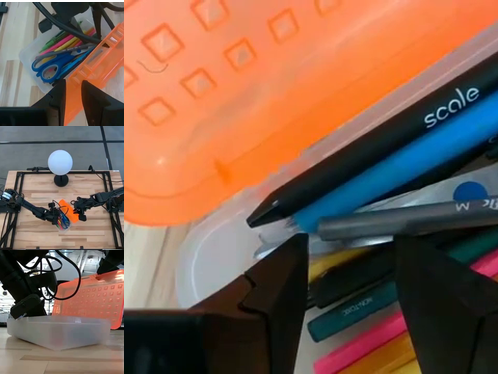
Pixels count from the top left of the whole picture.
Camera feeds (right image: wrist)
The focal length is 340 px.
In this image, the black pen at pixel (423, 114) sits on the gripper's right.
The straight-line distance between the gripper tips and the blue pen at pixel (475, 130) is 0.053 metres.
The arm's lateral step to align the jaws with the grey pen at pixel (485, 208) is 0.036 metres to the right.
